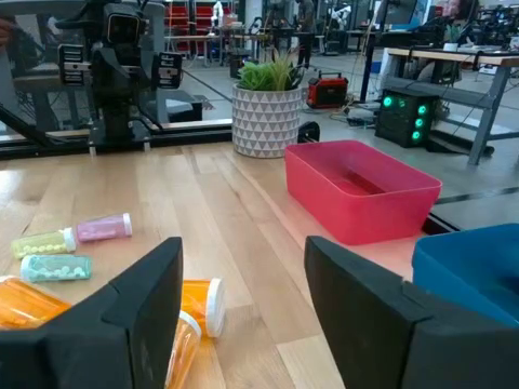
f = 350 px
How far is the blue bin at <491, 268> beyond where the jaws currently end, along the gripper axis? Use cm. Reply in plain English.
Depth-wise, along the approach, the blue bin at <491, 268> lies in front of the fingers by 17.8 centimeters.

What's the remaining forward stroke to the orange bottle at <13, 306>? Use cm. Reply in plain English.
The remaining forward travel before the fingers are even with the orange bottle at <13, 306> is 12.7 centimeters.

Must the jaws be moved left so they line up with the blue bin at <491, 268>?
No.

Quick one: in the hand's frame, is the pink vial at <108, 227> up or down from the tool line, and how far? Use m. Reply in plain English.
The gripper's vertical error to the pink vial at <108, 227>, expressed in its own frame, is 0.124 meters down.

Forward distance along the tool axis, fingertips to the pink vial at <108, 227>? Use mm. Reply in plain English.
The gripper's remaining advance to be level with the pink vial at <108, 227> is 275 millimeters.

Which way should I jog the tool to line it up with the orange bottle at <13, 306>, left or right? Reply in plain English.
Aligning the TCP with the orange bottle at <13, 306> requires a shift to the left.

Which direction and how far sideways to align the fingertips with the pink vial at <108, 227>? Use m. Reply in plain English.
The side-to-side move that centers the gripper on the pink vial at <108, 227> is 0.139 meters left.

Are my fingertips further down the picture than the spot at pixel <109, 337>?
No.

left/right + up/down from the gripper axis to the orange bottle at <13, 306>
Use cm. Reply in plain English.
The in-plane displacement from the gripper axis to the orange bottle at <13, 306> amounts to 17.0 centimeters left and 12.1 centimeters down.

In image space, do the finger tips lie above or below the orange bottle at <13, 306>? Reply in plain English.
In the picture, the finger tips are above the orange bottle at <13, 306>.

